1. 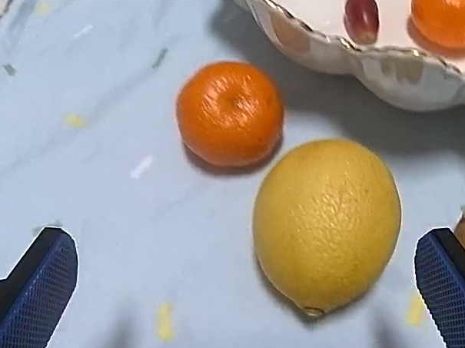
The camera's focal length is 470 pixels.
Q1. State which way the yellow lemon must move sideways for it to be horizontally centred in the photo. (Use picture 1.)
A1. Left

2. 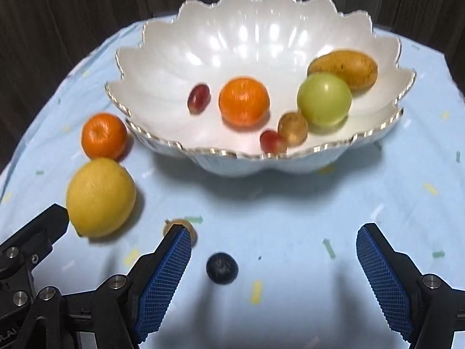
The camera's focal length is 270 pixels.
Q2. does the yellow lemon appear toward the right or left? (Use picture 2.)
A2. Left

